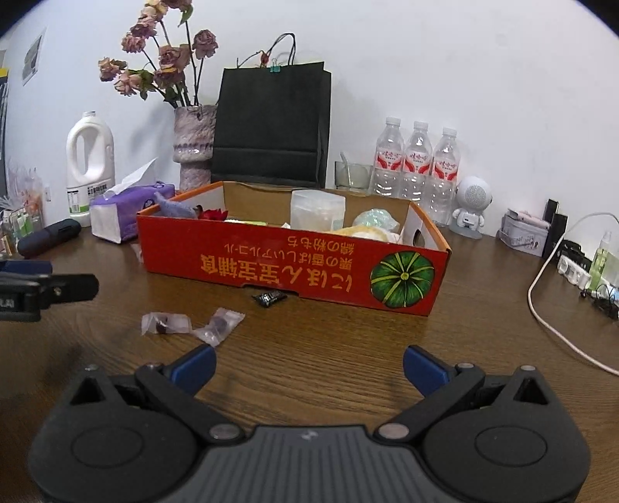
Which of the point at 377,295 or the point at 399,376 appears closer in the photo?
the point at 399,376

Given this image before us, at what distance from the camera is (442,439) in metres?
0.050

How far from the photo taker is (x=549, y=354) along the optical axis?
21.6 cm

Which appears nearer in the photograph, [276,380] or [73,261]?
[276,380]

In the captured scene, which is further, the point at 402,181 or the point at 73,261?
the point at 402,181

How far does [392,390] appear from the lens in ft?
0.606

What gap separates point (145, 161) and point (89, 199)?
0.457 meters

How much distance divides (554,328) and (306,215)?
0.343m

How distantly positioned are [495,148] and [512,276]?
34.3 cm

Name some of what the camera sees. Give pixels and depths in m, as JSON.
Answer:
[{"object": "plastic tub", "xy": [318, 209], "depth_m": 0.314}]

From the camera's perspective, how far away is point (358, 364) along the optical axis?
8.14 inches

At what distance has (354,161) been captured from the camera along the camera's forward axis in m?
0.638

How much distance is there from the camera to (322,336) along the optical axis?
0.235m

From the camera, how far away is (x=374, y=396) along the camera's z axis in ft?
0.592

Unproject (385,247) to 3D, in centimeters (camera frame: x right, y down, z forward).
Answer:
(6.3, -2.7, 24.1)

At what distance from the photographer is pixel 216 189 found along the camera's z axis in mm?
448

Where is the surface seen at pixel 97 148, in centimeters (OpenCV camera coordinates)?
(-44.1, -26.8, 42.8)

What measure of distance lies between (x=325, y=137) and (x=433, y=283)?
1.574 feet
